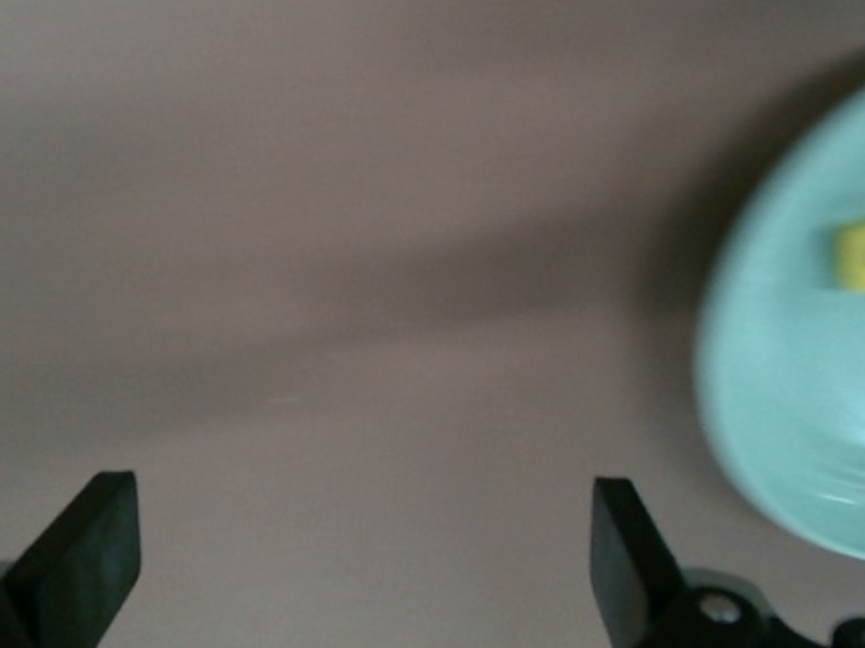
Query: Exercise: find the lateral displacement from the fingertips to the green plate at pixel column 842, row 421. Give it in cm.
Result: right: 16.1
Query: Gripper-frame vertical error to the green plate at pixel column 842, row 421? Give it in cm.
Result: down: 2.6
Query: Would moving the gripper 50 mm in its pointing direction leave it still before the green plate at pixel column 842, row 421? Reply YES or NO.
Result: YES.
